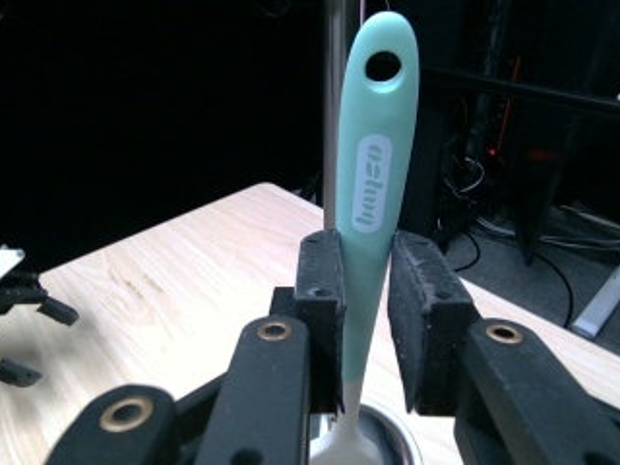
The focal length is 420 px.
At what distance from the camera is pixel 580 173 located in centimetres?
167.7

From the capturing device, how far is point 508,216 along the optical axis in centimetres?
164.7

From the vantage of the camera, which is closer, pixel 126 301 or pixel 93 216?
pixel 126 301

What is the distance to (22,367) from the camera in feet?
1.352

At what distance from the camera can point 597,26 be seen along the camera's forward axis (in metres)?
0.968

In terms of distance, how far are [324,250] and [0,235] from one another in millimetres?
1303

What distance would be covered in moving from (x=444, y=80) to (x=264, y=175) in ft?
2.575

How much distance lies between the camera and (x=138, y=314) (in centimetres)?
54.2

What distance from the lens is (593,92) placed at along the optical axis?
1.025m

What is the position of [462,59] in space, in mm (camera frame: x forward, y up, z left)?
(1240, 518, -455)

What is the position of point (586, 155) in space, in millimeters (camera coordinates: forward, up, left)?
(1636, 305, -1101)

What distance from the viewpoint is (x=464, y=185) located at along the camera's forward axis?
1524 millimetres

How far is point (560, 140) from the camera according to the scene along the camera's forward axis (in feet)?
3.674

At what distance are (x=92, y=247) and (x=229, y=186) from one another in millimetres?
495

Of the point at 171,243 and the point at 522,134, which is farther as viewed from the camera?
the point at 522,134

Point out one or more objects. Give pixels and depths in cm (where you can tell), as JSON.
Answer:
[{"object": "pole", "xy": [334, 99]}, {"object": "handle", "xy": [372, 185], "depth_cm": 9.3}]

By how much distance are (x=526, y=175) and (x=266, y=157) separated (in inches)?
36.59

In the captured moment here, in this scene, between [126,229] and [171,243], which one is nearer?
[171,243]
